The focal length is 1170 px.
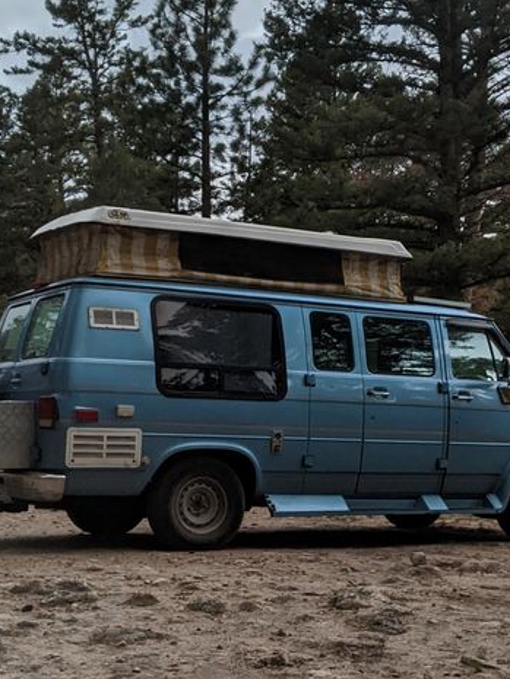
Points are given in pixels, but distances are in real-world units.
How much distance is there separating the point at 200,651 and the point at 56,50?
42.8 metres

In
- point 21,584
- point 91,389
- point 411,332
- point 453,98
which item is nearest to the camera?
point 21,584

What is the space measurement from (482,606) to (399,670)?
72.4 inches

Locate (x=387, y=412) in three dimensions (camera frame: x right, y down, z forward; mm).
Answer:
(1145, 630, 9987)

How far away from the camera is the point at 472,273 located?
79.5ft

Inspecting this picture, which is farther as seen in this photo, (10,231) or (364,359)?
(10,231)

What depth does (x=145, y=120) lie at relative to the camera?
37.8m

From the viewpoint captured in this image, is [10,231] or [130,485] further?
[10,231]

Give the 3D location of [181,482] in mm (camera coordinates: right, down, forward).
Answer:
(-577, 1140, 9271)

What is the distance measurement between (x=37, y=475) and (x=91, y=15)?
39307mm

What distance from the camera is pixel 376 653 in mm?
5407

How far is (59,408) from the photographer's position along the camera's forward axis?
8.72 metres

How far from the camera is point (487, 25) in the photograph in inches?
953

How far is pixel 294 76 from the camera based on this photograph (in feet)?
86.2

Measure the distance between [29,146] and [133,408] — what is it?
126ft

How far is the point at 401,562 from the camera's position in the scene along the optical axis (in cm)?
906

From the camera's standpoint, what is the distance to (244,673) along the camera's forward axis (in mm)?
4989

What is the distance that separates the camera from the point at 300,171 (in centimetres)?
3455

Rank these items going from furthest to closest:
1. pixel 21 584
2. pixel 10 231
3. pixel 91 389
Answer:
pixel 10 231
pixel 91 389
pixel 21 584

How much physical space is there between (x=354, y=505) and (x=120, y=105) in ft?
117

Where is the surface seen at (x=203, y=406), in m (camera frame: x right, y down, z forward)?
(-0.40, 0.53, 9.22)

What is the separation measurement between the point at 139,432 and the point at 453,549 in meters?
3.09
